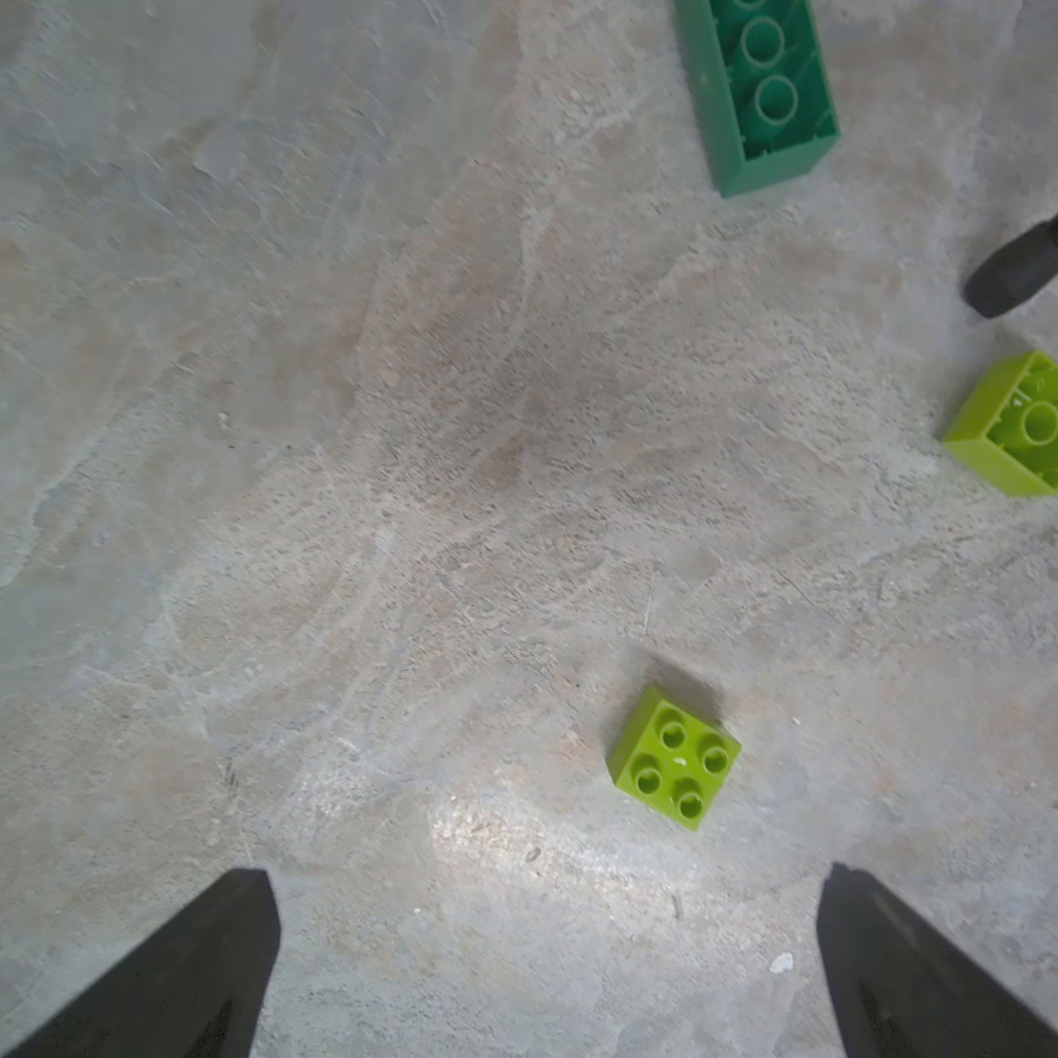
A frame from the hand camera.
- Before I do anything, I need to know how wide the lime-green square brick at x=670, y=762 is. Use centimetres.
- 3.4 centimetres.
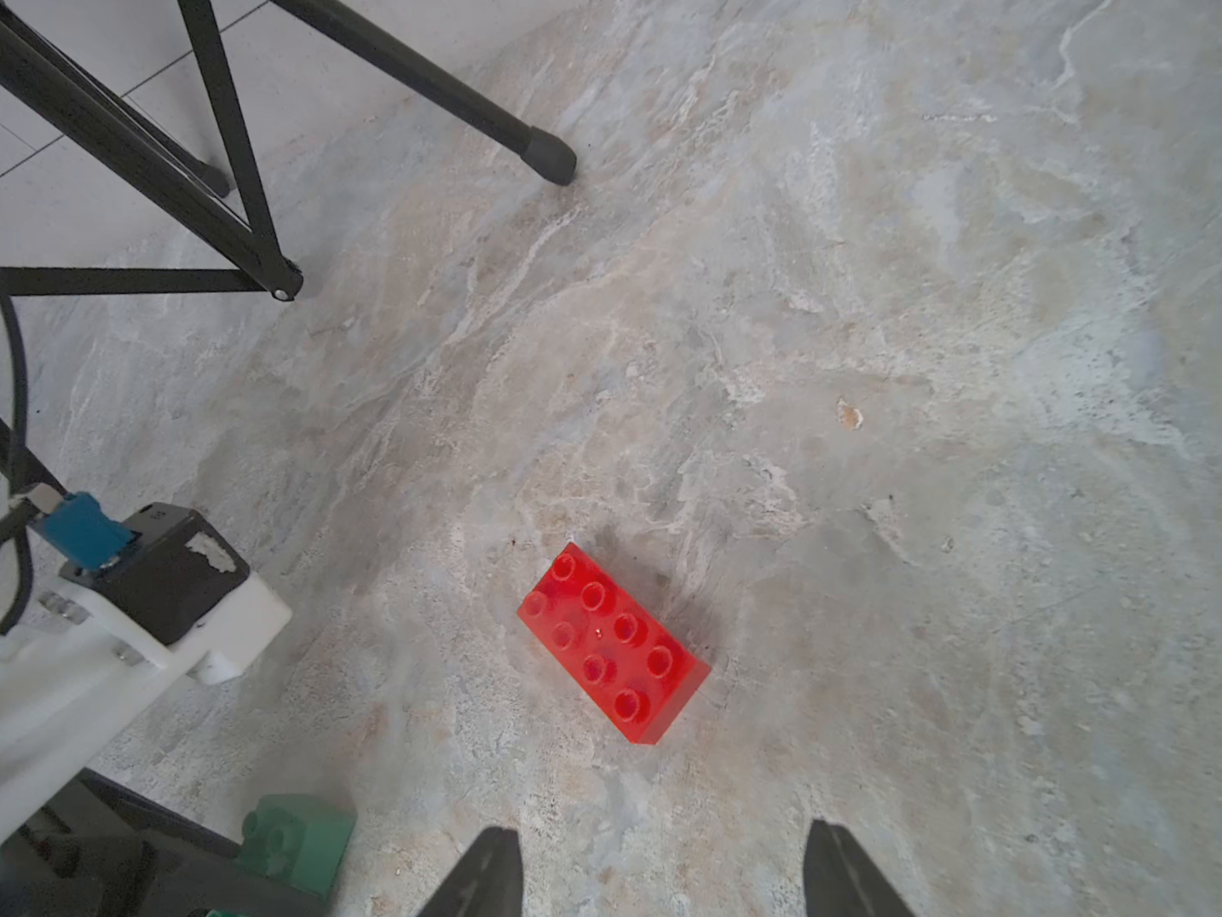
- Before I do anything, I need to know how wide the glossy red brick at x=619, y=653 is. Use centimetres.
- 3.1 centimetres.
